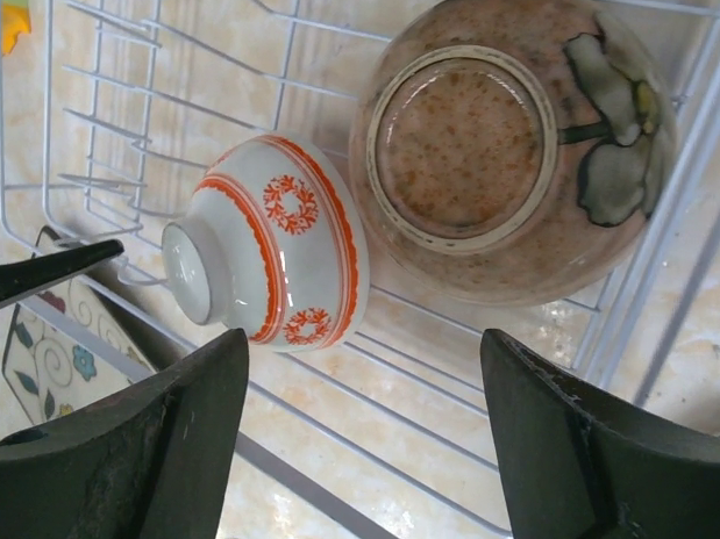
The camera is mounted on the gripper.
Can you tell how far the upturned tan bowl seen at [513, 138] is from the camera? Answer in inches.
It's 6.1 in away.

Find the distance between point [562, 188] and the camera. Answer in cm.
I'd say 15.3 cm.

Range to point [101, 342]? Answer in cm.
Point [101, 342] sits about 43.5 cm away.

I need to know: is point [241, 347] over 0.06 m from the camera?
Yep

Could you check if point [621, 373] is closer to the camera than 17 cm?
Nope

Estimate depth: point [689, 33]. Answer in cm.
The depth is 19.6 cm.

